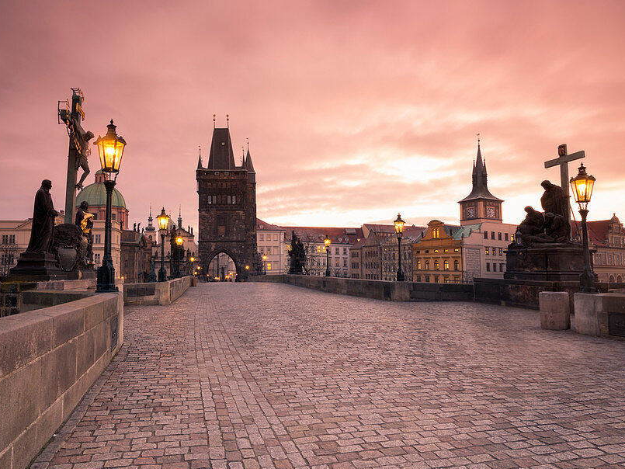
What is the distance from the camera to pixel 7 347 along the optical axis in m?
2.58

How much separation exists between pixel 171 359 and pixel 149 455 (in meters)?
3.57

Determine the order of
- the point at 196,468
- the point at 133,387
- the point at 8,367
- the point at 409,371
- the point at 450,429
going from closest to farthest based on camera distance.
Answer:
the point at 8,367 → the point at 196,468 → the point at 450,429 → the point at 133,387 → the point at 409,371

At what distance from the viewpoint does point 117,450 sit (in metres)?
3.37

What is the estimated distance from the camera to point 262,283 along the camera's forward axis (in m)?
41.6

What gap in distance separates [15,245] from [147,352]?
205 feet

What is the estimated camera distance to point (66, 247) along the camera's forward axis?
36.8 ft

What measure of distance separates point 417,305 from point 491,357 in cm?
888

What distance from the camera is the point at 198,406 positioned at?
453 cm

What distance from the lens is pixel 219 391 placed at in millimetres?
5058

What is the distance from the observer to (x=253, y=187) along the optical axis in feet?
247

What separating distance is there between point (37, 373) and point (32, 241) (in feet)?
28.3

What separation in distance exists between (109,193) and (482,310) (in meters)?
11.9

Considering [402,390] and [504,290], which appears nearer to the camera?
[402,390]

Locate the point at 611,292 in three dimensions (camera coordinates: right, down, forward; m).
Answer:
(8.83, 1.72, 12.82)

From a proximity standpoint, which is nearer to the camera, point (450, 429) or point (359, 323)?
point (450, 429)

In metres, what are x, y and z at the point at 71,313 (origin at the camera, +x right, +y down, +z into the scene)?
(-2.50, 0.82, 3.98)

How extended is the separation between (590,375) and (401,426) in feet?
11.5

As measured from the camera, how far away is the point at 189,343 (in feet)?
26.6

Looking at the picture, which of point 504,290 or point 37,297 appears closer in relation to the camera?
point 37,297

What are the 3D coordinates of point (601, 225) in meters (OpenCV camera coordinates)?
(49.40, -1.53, 73.94)

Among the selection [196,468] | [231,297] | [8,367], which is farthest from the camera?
[231,297]

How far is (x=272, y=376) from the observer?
5766 mm
